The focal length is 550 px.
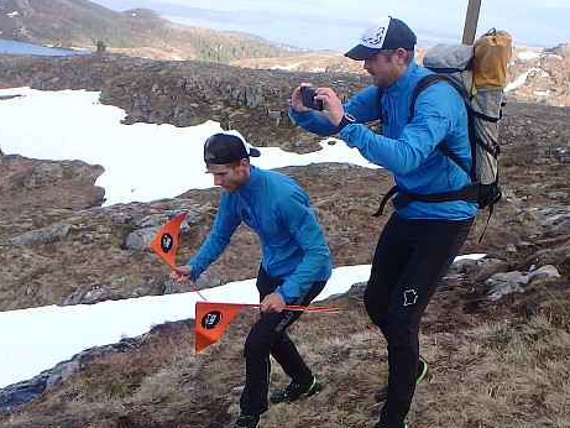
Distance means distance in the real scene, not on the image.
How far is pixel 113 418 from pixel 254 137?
89.4 feet

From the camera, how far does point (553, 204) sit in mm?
18964

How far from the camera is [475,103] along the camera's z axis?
4736 millimetres

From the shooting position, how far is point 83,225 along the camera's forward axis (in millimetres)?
22242

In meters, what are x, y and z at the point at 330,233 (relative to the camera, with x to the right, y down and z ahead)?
(1.77, 0.70, 19.95)

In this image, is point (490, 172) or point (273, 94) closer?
point (490, 172)

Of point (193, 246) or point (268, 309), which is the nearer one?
point (268, 309)

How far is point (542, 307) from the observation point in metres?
7.87

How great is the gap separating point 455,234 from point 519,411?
2.17 metres

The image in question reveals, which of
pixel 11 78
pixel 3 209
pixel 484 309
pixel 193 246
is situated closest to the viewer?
pixel 484 309

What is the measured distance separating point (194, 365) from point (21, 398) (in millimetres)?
3499

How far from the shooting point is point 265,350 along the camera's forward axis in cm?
592

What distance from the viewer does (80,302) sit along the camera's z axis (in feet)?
59.0

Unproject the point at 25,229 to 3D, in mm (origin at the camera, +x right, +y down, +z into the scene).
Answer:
(-9851, 605, 22765)

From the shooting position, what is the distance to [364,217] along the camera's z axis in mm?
21065

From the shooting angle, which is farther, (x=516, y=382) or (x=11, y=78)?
(x=11, y=78)

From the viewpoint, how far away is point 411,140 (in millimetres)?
4141

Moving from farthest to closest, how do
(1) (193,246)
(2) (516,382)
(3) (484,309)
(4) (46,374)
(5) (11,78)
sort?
(5) (11,78) > (1) (193,246) > (4) (46,374) > (3) (484,309) > (2) (516,382)

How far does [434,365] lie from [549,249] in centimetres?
565

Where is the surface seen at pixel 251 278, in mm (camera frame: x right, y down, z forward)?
(-952, 2069, 17757)

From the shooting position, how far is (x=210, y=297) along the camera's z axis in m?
16.1

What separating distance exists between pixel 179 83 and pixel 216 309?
36.0 m

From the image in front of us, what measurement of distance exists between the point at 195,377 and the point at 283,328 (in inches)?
151
